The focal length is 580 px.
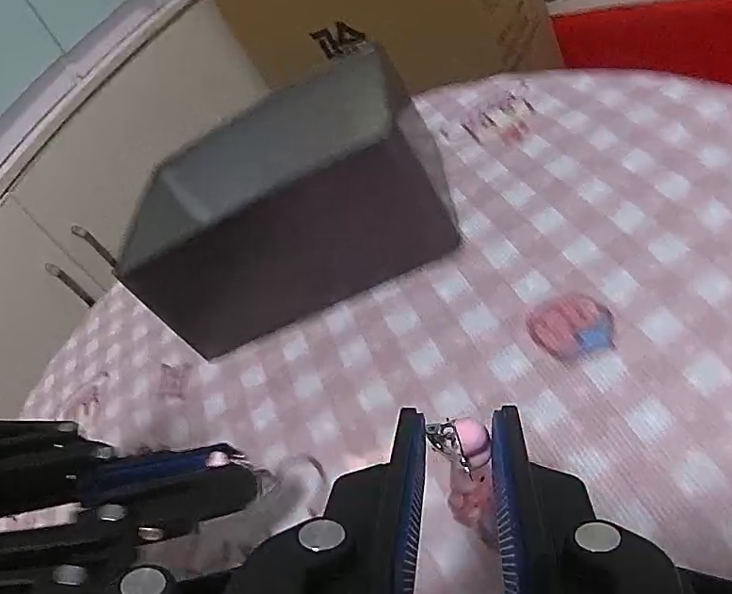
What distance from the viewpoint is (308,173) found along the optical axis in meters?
0.214

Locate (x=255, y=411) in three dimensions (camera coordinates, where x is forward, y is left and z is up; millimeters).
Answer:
(249, 49, -50)

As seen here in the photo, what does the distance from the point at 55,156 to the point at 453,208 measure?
0.730 meters

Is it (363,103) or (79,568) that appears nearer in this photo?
(79,568)

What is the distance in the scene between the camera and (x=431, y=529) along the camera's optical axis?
175 millimetres

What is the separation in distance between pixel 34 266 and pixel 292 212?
69.1 centimetres

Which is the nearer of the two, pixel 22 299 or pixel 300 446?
pixel 300 446

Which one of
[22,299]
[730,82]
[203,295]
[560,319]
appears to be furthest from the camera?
[730,82]

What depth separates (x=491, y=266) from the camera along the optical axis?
0.762 ft

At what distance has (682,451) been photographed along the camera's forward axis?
0.482ft

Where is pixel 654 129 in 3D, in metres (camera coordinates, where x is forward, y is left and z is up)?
(0.233, -0.129, 0.076)

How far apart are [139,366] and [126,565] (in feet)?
0.632

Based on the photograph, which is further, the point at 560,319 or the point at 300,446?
the point at 300,446

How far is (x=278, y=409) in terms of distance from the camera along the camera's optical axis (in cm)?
24.2

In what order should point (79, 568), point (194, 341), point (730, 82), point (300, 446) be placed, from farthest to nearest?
1. point (730, 82)
2. point (194, 341)
3. point (300, 446)
4. point (79, 568)

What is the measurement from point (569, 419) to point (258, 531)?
0.401 ft

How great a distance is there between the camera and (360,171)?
0.705 feet

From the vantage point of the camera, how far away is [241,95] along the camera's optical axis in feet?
3.376

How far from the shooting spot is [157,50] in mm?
878

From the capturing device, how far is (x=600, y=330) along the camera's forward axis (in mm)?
187

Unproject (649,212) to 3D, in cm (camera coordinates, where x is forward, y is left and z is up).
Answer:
(20.7, -11.0, 3.3)

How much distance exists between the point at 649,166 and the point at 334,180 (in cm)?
13.2

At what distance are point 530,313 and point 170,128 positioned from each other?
0.864 metres
